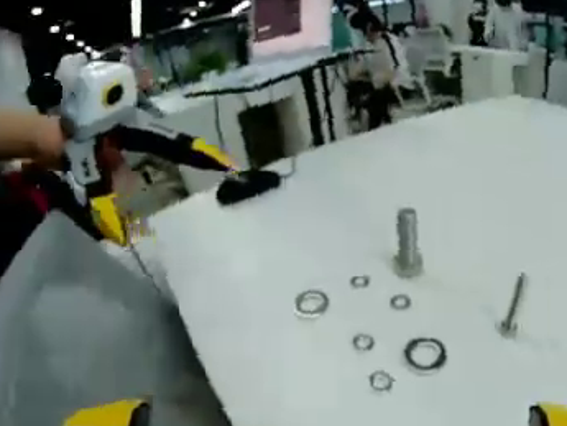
**Question:** Give me the depth of the surface at (433, 392).
**Answer:** about 19.8 centimetres

**Question:** how much behind the thick upright bolt at (408, 242) is the surface at (513, 101)
**Answer:** about 35.8 centimetres

**Question:** What's the as-the-crow-flies distance from the thick upright bolt at (408, 242) to the thin upright bolt at (513, 306)?
**Answer:** about 11.2 centimetres

**Question:** Estimate depth: the thin upright bolt at (513, 306).
**Answer:** about 21.3 centimetres

**Question:** Compute the depth of the surface at (230, 288) in camera coordinates.
**Answer:** about 35.5 centimetres

**Question:** Give the 3D distance separating the surface at (375, 180) and the surface at (230, 288).
**Answer:** about 24.9 centimetres

**Question:** The surface at (375, 180) or the surface at (526, 221), farther from camera?
**Answer:** the surface at (375, 180)

**Question:** How far back from the lens is the surface at (71, 114)?
**Answer:** about 27.6 centimetres

